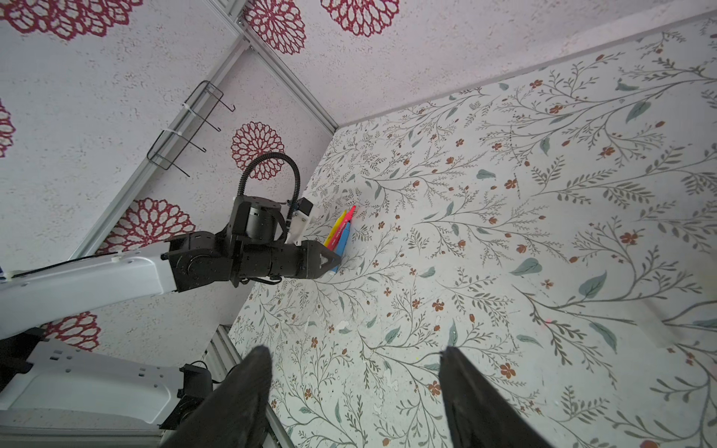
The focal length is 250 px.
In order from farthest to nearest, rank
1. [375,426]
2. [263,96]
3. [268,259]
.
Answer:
1. [263,96]
2. [268,259]
3. [375,426]

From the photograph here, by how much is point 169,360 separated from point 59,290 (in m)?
0.52

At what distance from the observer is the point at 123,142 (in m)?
0.59

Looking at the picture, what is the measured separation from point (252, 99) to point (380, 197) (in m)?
0.53

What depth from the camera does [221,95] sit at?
0.68 m

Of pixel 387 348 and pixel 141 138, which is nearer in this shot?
pixel 387 348

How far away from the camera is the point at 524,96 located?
1.427 feet

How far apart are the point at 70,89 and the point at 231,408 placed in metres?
0.80

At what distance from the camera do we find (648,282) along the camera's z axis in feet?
0.78

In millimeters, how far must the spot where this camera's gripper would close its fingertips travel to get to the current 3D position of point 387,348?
318

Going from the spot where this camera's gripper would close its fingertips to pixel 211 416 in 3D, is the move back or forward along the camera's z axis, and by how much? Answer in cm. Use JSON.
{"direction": "back", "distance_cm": 3.3}

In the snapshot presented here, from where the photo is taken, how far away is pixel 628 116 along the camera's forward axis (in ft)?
1.04

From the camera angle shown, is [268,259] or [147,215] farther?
[147,215]

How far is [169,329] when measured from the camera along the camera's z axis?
685 millimetres

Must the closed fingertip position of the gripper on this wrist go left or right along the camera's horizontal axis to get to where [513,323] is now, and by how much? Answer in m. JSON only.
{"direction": "right", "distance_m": 0.185}

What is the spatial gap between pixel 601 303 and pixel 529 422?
0.434 ft

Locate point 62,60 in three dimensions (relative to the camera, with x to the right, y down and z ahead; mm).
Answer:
(-616, -308, 523)

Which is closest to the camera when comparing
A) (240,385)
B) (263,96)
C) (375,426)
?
(240,385)

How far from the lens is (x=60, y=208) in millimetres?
538

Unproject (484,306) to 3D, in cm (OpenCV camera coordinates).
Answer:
(16.3, 10.7, 32.0)

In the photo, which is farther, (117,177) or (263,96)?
(263,96)

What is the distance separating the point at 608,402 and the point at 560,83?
0.41 m

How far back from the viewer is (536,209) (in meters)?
0.34

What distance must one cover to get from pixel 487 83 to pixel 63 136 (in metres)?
0.90

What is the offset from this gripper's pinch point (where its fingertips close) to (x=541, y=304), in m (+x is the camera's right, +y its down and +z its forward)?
(0.211, 0.042, 0.189)

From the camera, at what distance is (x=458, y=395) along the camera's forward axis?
7.9 centimetres

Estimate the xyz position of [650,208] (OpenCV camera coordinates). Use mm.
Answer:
(309, -8, 262)
